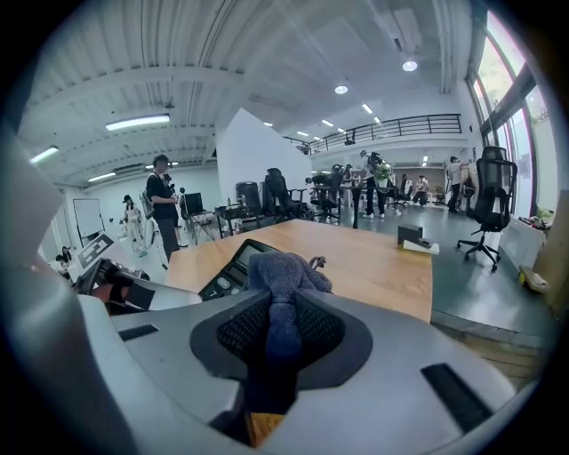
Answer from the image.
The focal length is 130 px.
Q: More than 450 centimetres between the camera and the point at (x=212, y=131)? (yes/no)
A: No
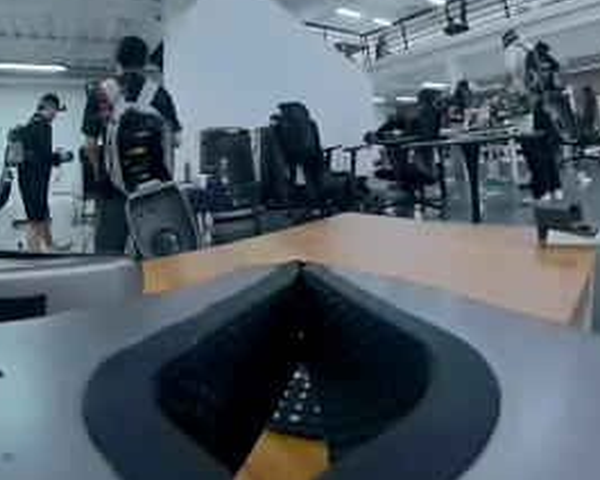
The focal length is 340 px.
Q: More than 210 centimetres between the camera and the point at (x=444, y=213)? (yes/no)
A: Yes
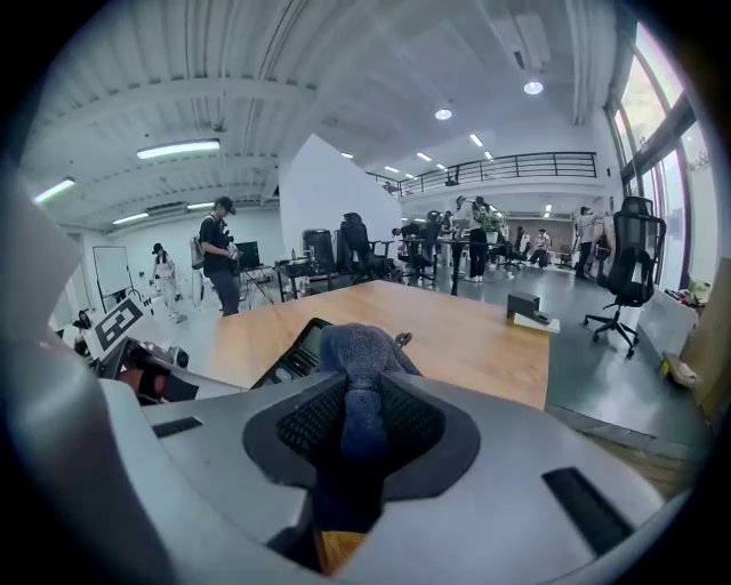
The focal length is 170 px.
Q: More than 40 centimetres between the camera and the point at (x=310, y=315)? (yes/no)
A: Yes
